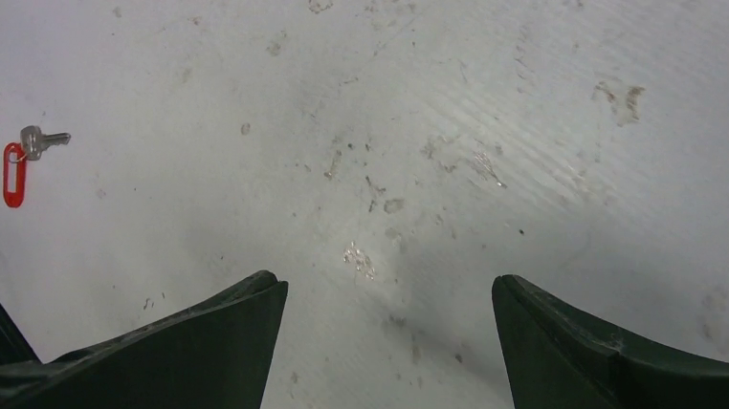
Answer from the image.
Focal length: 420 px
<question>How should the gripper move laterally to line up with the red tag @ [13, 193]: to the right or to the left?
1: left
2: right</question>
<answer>1</answer>
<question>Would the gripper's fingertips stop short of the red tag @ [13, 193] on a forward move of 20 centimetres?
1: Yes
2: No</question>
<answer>2</answer>
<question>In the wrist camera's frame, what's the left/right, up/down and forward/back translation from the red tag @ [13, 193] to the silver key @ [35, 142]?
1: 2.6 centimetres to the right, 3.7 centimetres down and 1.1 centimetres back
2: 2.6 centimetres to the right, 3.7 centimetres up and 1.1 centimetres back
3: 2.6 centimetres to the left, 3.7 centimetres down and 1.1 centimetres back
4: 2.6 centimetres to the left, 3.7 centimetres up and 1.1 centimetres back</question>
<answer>2</answer>
